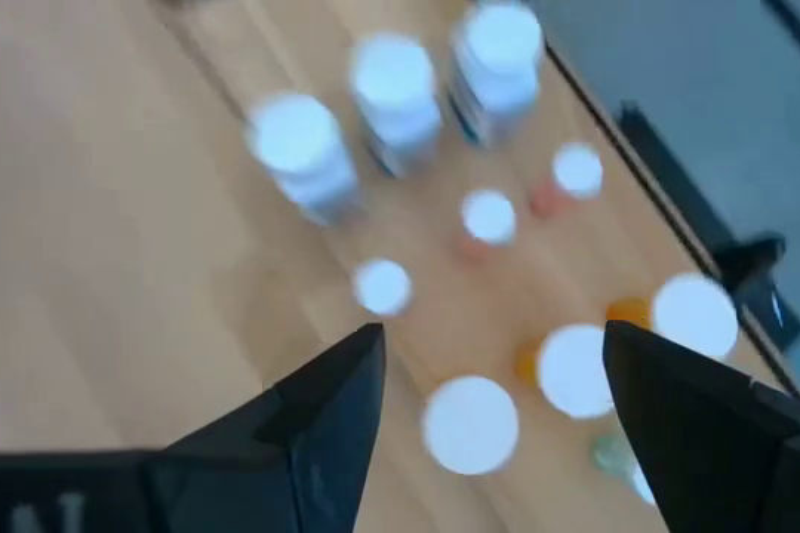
Since the small bottle at <295, 139> won't move, the white cap at <470, 416> must go to the left in the image to meet it.
the on-screen vertical direction for getting the white cap at <470, 416> to the white-capped bottle at <394, 73> is up
The white-capped bottle at <394, 73> reaches the small bottle at <295, 139> after moving, by the camera's directions, 4 centimetres to the left, 3 centimetres down and 1 centimetre back.
